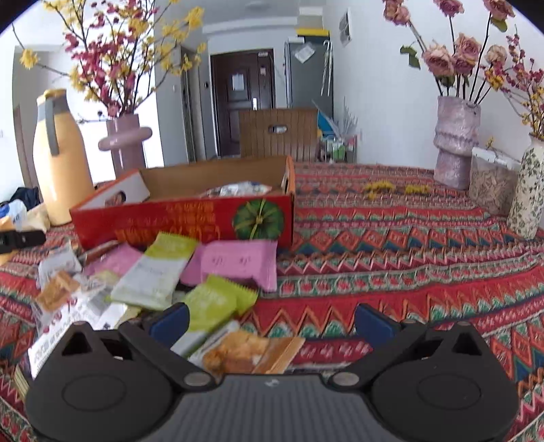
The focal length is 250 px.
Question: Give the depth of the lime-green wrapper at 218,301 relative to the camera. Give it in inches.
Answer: 7.9 in

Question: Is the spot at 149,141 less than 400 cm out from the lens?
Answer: yes

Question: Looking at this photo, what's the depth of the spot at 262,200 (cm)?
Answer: 26.9 cm

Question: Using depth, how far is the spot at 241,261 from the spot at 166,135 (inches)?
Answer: 118.8 in

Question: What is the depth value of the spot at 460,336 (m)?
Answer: 0.066 m

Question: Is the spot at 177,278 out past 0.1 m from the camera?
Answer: yes

